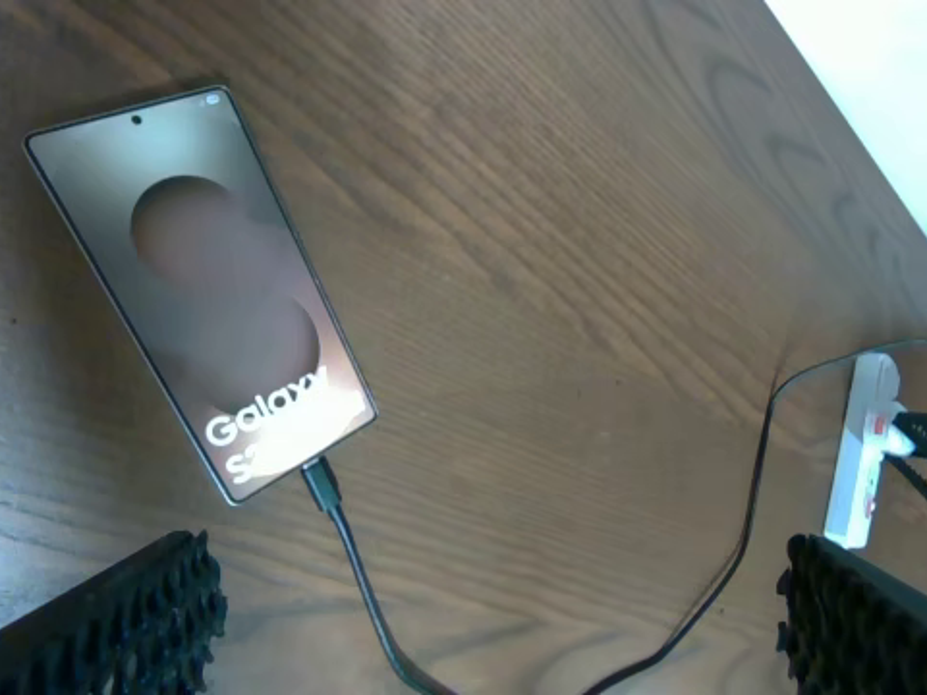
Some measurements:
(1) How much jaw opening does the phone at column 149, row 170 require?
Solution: 0.076 metres
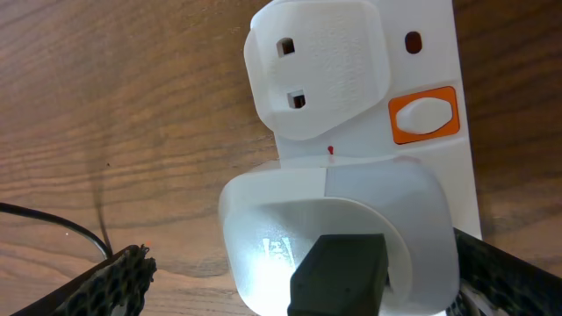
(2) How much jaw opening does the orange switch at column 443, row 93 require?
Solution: 0.021 metres
